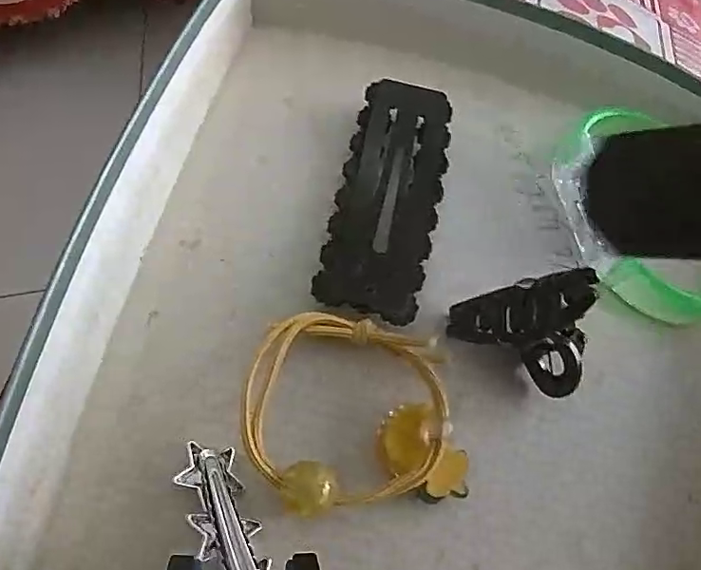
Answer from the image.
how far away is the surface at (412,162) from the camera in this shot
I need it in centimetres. 17.1 cm
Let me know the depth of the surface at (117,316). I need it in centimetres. 14.7 cm
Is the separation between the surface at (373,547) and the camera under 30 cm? Yes
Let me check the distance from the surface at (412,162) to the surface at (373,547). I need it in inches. 4.2 in
